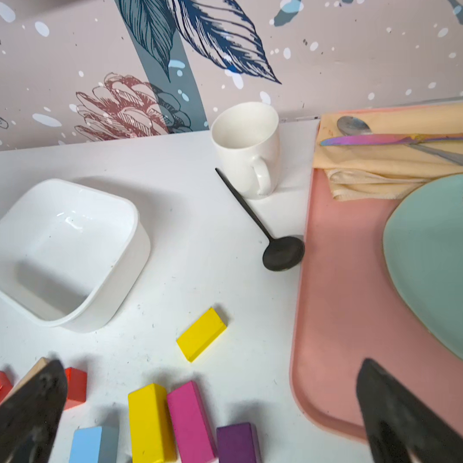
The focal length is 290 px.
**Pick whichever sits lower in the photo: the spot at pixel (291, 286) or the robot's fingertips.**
the robot's fingertips

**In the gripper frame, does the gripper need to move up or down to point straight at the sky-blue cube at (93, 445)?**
down

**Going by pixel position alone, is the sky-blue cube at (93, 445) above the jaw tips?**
nope

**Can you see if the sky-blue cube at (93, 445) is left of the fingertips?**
yep

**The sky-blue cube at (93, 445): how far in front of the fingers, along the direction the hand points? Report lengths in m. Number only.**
0.079

